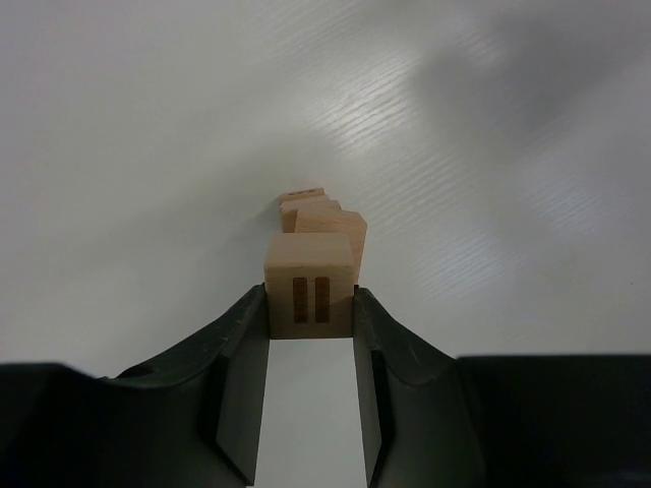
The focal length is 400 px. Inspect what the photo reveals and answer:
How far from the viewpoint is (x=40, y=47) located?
0.253 m

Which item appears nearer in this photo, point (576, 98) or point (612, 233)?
point (576, 98)

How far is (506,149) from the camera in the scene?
10.87 inches

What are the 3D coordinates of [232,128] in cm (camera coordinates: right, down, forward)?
(-6.5, -7.8, 26.8)

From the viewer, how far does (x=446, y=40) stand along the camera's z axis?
0.848ft

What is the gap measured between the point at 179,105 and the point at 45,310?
0.184m

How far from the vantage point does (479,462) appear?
0.034 meters

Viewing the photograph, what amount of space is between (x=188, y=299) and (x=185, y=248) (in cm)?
3.9

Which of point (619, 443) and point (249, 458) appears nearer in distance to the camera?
point (619, 443)

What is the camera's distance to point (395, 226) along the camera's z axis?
0.942 feet

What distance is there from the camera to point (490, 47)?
0.260 metres

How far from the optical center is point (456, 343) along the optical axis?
31.0 centimetres

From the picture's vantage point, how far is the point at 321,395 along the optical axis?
12.53 inches

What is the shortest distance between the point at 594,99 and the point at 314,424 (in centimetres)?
31.8

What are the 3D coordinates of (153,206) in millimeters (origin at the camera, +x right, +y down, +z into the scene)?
(-124, -26, 279)

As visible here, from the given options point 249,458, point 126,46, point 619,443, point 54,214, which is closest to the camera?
point 619,443

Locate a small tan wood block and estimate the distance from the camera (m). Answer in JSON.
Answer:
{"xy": [310, 288], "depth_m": 0.137}

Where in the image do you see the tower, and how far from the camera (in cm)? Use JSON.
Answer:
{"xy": [320, 223], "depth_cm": 18.4}

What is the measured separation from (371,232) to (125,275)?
0.182 metres
